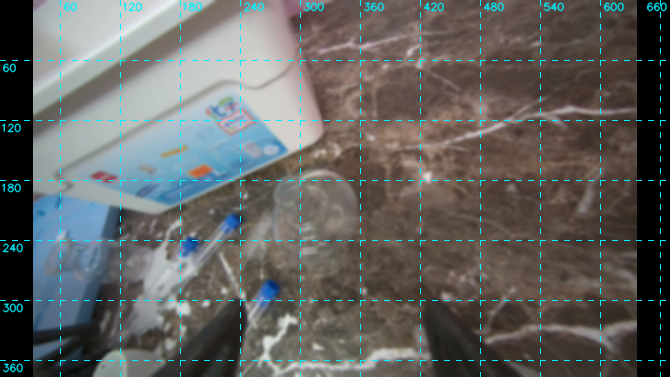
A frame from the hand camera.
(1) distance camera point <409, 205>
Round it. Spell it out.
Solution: Twenty centimetres
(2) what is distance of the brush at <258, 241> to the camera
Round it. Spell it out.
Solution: Twenty-four centimetres
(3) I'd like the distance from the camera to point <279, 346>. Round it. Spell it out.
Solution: Nineteen centimetres
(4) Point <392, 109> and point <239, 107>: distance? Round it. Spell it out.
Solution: Seventeen centimetres
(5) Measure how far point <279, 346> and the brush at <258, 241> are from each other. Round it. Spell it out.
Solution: Ten centimetres
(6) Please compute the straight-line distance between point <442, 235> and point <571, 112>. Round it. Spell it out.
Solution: Sixteen centimetres
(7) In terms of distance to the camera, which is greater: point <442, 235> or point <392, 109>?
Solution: Point <392, 109>
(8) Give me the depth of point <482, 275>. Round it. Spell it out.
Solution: Seventeen centimetres
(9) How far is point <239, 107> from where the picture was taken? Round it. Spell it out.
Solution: Eighteen centimetres
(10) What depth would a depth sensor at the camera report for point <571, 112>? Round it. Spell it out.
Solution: Nineteen centimetres
